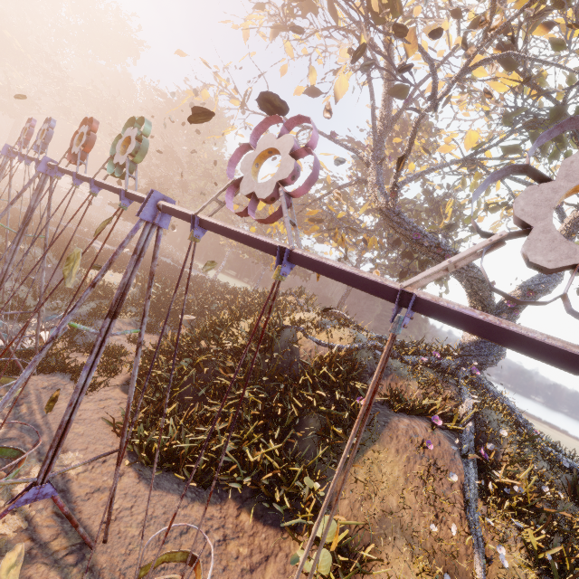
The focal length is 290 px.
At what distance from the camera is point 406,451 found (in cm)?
849

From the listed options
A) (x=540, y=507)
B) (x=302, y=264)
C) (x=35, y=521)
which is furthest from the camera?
(x=540, y=507)

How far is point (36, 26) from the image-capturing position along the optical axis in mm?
44750

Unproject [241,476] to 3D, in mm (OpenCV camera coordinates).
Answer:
(-1321, 5099, 7902)

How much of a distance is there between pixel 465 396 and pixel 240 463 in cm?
925

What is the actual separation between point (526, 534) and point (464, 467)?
176 cm

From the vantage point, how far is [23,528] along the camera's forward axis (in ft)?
17.5

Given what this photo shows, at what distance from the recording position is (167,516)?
643 cm

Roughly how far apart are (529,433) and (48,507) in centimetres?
1499

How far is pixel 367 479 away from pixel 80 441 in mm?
7756

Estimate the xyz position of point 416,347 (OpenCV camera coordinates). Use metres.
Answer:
(6.86, 3.15, 15.63)

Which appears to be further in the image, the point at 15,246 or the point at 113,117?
the point at 113,117

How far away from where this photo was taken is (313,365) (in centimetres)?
1005

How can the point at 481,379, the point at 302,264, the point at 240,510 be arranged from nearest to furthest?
the point at 302,264
the point at 240,510
the point at 481,379

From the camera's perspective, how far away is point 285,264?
8.22ft

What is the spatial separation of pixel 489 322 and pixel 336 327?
1307 centimetres

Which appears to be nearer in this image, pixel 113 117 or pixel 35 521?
pixel 35 521

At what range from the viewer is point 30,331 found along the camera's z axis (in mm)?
11617

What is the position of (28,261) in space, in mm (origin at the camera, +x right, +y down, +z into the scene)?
(-15777, -1723, 17500)

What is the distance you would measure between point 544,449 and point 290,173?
1527 centimetres

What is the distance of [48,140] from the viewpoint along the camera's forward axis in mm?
8203

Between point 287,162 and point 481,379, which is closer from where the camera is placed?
point 287,162

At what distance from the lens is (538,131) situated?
1255 centimetres
